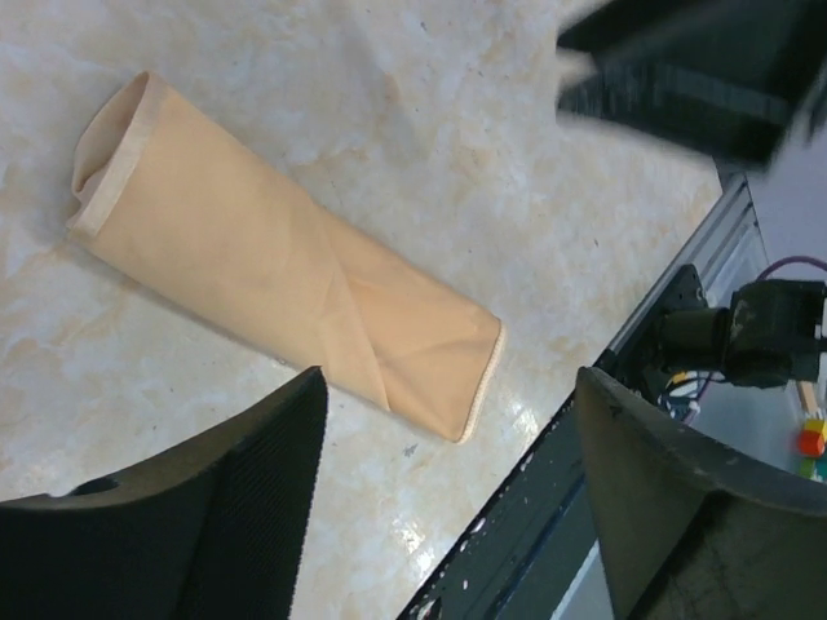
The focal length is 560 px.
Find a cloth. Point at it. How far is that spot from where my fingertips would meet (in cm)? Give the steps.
Where the fingertips would meet: at (451, 382), depth ≈ 14.9 cm
Cloth: at (197, 220), depth ≈ 24.8 cm
Forward = object depth - fingertip depth = 24.8 - 14.9 = 9.9 cm
Right of the fingertips ≈ -11.3 cm
Down from the fingertips ≈ -5.9 cm
Distance = sqrt(forward^2 + right^2 + down^2) = sqrt(9.9^2 + (-11.3)^2 + (-5.9)^2) = 16.1 cm
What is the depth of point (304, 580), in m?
0.30
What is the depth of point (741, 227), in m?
0.72
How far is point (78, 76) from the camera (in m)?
0.24
